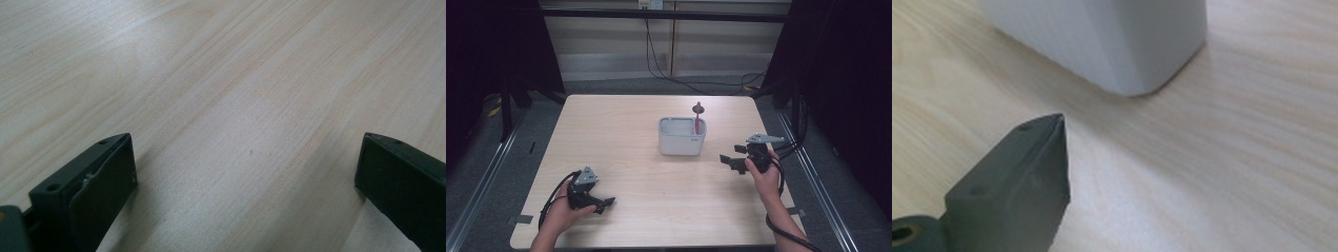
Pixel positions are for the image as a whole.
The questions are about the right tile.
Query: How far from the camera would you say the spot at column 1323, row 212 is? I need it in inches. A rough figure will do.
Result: 6 in
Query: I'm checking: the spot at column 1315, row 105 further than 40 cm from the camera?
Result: no
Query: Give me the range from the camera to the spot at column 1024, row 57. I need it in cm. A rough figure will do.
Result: 26 cm
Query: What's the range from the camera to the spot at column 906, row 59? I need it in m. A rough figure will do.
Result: 0.29 m
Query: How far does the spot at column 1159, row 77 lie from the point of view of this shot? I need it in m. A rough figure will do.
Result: 0.20 m
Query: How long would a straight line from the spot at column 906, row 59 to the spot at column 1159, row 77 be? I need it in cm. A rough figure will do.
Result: 18 cm
